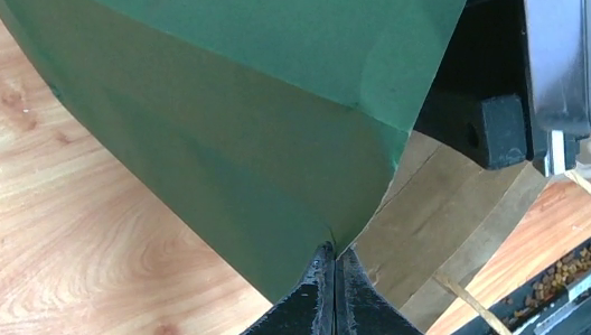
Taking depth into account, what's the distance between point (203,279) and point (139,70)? 0.21 m.
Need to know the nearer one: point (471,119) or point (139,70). Point (471,119).
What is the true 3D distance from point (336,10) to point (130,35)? 0.07 m.
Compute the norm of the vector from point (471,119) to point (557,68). 0.06 m.
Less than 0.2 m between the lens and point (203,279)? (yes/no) No.
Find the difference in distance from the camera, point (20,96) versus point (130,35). 0.16 m.
